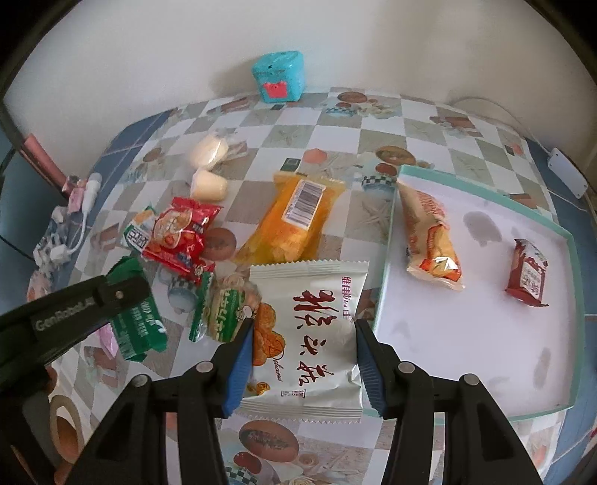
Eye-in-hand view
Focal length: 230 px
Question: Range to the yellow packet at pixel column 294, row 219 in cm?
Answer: 19.0 cm.

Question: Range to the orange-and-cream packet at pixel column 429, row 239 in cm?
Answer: 16.0 cm.

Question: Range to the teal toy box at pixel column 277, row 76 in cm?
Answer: 28.8 cm.

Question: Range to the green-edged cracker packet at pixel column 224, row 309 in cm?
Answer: 18.2 cm.

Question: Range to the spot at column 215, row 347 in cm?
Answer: 19.2 cm.

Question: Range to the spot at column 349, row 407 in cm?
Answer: 10.5 cm.

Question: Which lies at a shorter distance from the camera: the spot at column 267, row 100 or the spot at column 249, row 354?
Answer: The spot at column 249, row 354.

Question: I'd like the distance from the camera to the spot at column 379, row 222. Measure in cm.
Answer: 22.1 cm.

